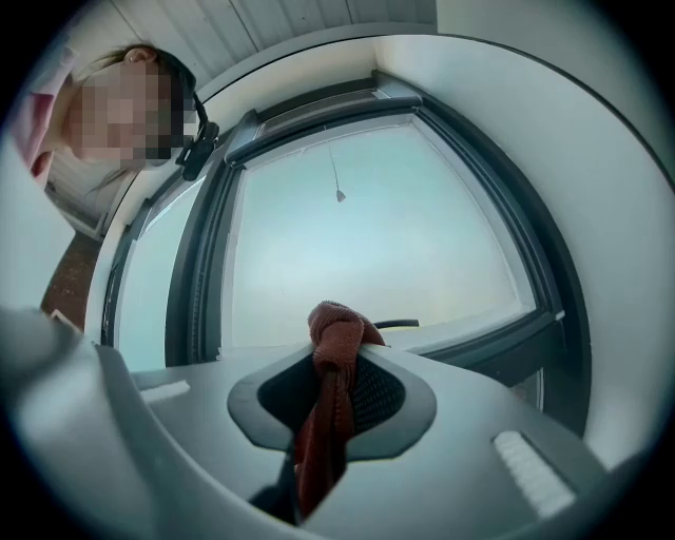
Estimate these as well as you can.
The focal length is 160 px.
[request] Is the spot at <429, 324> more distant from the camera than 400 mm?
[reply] no
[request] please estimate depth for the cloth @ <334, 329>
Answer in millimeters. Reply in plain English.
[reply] The cloth @ <334, 329> is at a depth of 91 mm.
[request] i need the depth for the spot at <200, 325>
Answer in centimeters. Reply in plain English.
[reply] Along the camera's viewing axis, the spot at <200, 325> is 32.6 cm out.
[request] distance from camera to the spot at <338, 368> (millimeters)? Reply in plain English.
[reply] The camera sees the spot at <338, 368> at a depth of 79 mm.
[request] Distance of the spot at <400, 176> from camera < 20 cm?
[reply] no
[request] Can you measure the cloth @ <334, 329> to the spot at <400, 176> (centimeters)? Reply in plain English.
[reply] In the real scene, the cloth @ <334, 329> and the spot at <400, 176> are separated by 47.5 cm, point to point.
